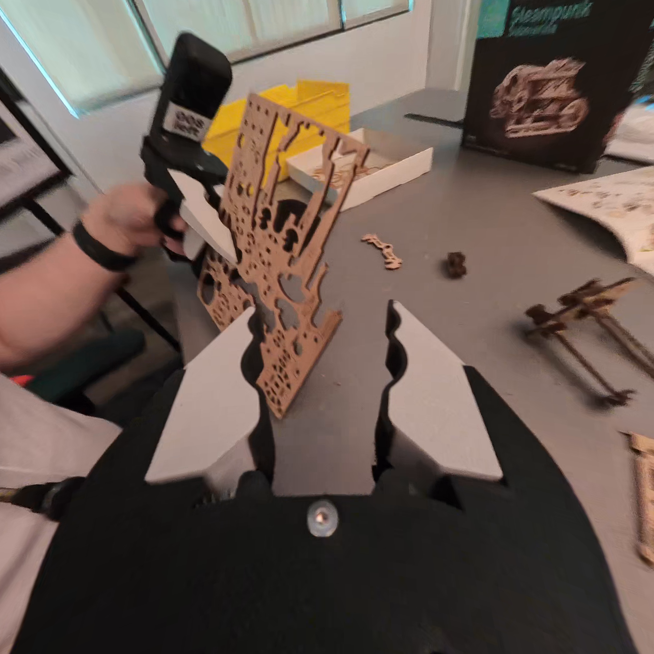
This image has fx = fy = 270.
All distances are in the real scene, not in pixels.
distance from pixel <529, 542> to pixel <508, 109> is roughly 0.514 m
Out of pixel <529, 542> and pixel <302, 450>, closest to the camera is pixel <529, 542>.
Straight-line distance, pixel <56, 375> to pixel <478, 417>: 0.618 m.
Pixel <56, 375> is farther from the camera than pixel <508, 109> by 0.076 m.
The camera is separated from pixel <478, 417> by 0.073 m.
The distance between the lens and pixel <53, 308> is 0.323 m.
